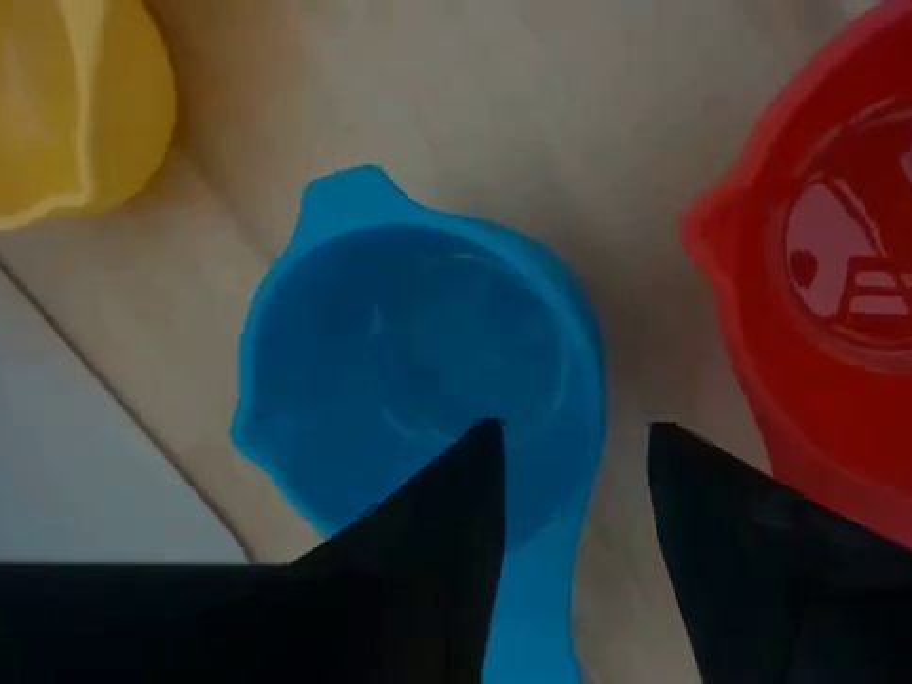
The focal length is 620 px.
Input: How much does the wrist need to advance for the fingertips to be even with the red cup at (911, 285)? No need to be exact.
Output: 15 millimeters
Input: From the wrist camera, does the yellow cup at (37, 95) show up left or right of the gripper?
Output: left
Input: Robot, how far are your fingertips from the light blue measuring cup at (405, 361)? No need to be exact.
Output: 52 millimeters
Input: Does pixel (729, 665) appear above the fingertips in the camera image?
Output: no
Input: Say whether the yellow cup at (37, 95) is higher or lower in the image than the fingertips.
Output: higher
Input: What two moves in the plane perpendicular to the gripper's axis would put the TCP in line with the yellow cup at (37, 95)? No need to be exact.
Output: 133 millimeters left, 63 millimeters up
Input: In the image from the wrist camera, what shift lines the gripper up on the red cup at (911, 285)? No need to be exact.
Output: 60 millimeters right, 27 millimeters up
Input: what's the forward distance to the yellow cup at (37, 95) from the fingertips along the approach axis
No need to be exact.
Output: 65 millimeters
